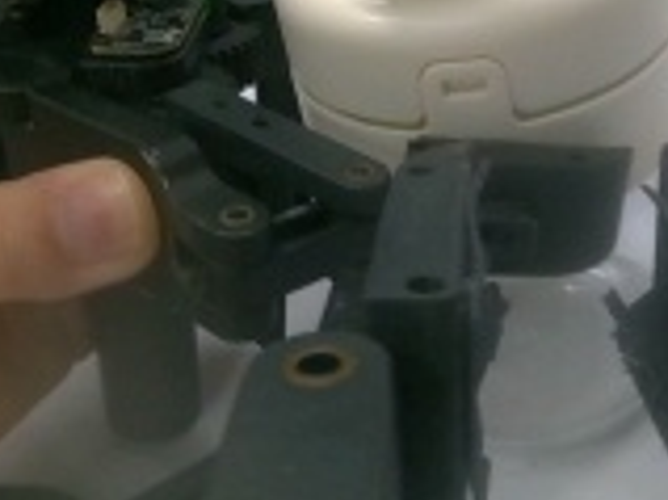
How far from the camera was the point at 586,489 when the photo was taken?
201 mm

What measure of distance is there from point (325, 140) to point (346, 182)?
1.4 cm

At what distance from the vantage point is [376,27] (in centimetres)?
14.7

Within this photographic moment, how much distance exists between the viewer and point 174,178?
5.58 inches

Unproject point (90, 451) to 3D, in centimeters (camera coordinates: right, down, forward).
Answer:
(-6.0, 5.0, 24.9)

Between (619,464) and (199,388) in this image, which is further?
(199,388)

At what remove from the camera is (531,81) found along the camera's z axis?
0.146m

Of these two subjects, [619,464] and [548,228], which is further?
[619,464]

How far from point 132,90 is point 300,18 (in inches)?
1.27

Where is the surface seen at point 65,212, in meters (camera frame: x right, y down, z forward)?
(-0.040, -0.006, 0.146)

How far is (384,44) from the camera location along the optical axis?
0.147 m

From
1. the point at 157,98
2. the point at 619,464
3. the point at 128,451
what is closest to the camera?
the point at 157,98

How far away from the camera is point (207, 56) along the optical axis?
18.7 centimetres

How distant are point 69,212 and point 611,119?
0.293ft

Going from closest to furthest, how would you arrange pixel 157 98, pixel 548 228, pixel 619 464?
pixel 548 228 < pixel 157 98 < pixel 619 464

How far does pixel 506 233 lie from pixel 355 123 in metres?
0.036

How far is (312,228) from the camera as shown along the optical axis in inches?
5.65

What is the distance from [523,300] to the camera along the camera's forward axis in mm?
182

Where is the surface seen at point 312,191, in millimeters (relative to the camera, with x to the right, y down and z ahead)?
(-3, -9, 145)

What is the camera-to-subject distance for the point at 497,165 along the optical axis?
14.2 centimetres

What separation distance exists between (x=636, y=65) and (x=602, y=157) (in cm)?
2.1
